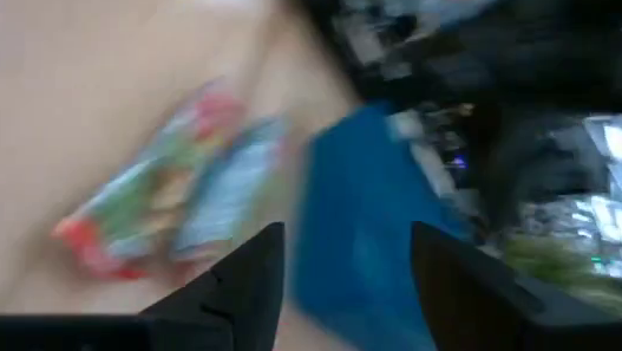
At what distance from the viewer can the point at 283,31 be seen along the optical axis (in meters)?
0.370

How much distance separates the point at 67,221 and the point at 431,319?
0.427ft

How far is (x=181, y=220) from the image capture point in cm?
18.5

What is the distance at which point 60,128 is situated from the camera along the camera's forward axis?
0.510 ft

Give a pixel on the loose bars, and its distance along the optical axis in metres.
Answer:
[167, 193], 0.175 metres

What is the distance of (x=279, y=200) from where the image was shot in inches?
10.85

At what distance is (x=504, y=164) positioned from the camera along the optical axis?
23.1cm

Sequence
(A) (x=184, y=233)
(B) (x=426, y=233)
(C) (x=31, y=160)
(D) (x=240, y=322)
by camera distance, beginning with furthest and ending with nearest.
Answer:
(A) (x=184, y=233) > (C) (x=31, y=160) > (B) (x=426, y=233) > (D) (x=240, y=322)

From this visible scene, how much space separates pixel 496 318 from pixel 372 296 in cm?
16.3

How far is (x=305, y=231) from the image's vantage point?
28.0 cm

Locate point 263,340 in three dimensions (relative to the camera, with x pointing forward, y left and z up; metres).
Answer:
(0.080, 0.010, -0.035)

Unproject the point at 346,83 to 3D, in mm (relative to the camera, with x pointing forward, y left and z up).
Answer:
(481, -45, 116)

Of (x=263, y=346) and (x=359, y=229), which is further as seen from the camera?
(x=359, y=229)

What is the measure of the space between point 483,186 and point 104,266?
21.1 cm

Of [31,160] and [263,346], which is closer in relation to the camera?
[263,346]

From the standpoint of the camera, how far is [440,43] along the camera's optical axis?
0.809ft

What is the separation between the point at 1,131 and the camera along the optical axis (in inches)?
5.38

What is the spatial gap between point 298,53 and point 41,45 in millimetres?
255
